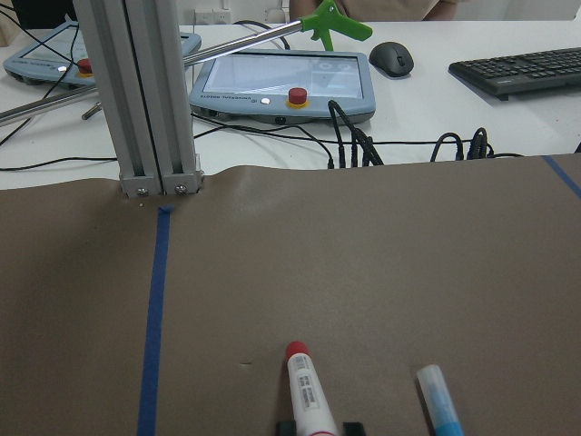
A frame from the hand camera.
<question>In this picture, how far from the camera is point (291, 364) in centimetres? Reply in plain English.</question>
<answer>Approximately 25.6 centimetres.</answer>
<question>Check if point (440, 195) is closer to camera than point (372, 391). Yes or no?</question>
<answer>No.</answer>
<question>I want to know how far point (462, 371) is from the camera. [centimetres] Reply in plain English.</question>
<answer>Looks like 27.8 centimetres.</answer>
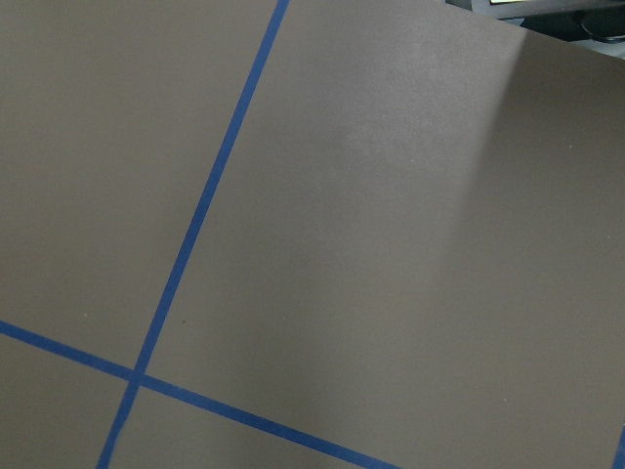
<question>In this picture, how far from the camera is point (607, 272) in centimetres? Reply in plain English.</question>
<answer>Approximately 38.2 centimetres.</answer>
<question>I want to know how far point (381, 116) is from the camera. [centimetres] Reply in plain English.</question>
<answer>Looks like 39.8 centimetres.</answer>
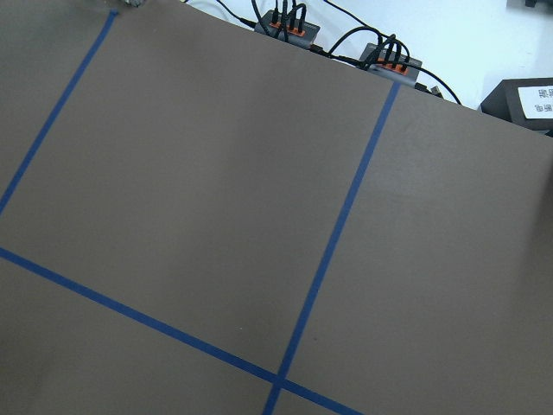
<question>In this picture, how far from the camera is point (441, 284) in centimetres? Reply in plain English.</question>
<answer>Approximately 46.1 centimetres.</answer>
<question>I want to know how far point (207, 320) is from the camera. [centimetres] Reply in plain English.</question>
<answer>Looks like 45.6 centimetres.</answer>
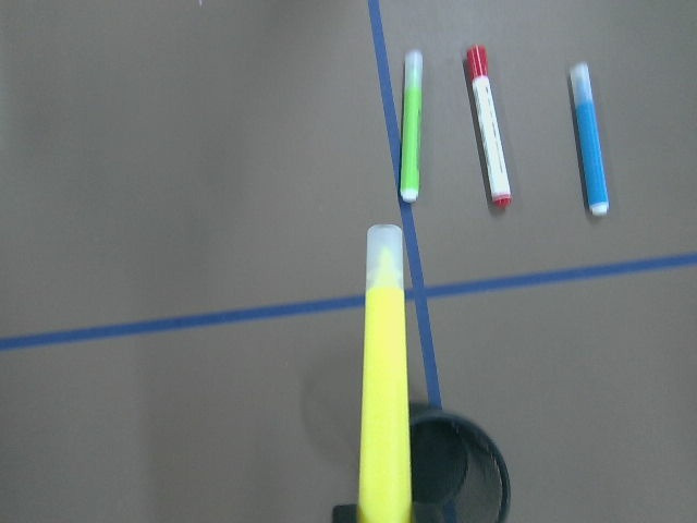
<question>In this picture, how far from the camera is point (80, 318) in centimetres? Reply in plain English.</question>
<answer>Approximately 42.1 centimetres.</answer>
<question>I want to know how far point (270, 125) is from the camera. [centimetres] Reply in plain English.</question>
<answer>Looks like 45.7 centimetres.</answer>
